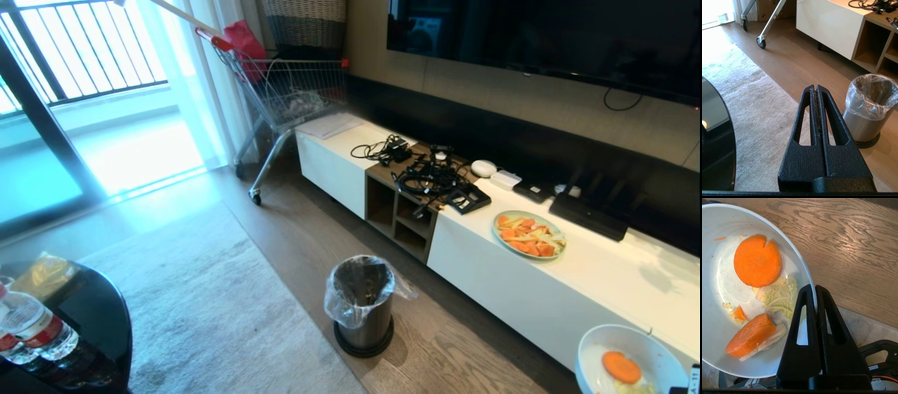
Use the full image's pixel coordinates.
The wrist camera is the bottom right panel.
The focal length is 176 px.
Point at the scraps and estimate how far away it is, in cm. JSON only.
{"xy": [757, 261], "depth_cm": 14.2}
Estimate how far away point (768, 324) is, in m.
0.141
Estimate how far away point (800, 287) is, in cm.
14.1
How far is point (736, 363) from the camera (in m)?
0.142
